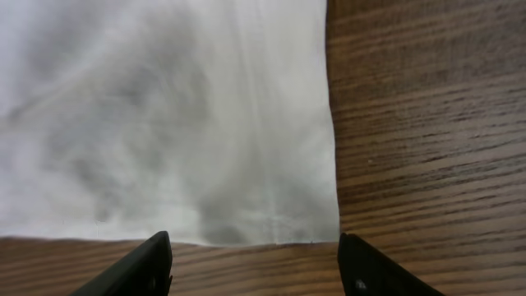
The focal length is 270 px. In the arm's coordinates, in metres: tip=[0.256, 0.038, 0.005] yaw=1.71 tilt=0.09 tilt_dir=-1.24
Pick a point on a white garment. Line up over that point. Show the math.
White garment: at (167, 136)
Where the gripper would land: (263, 213)
Offset right in the image ≈ -0.036 m
Offset up in the image ≈ 0.033 m
Image right, in the arm's axes = (cos(yaw), sin(yaw)) = (cos(1.71), sin(1.71)) = (-0.139, 0.990)
Image up, in the arm's axes = (-sin(yaw), cos(yaw)) = (-0.990, -0.139)
Move = offset right × image right + offset up × image up = -0.036 × (-0.139, 0.990) + 0.033 × (-0.990, -0.139) = (-0.028, -0.040) m
Goal = tip + move = (0.256, 0.038) + (-0.028, -0.040) = (0.228, -0.002) m
Distance to move = √((-0.028)² + (-0.040)²) = 0.049 m
Lined up to begin with (within 0.02 m)? 0.049 ≥ 0.02, so no
